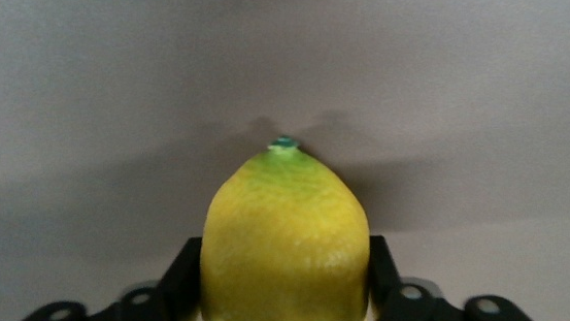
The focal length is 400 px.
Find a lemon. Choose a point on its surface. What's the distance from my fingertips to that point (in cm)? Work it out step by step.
Where the fingertips would meet: at (286, 251), depth ≈ 16.4 cm
Lemon: at (286, 249), depth ≈ 12.0 cm
Forward = object depth − fingertip depth = 12.0 − 16.4 = -4.4 cm
Right of the fingertips ≈ 0.3 cm
Down from the fingertips ≈ -1.7 cm
Distance = √(forward² + right² + down²) = √((-4.4)² + 0.3² + (-1.7)²) = 4.7 cm
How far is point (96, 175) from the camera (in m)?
0.164
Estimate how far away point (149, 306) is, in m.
0.108
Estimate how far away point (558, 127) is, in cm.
15.3
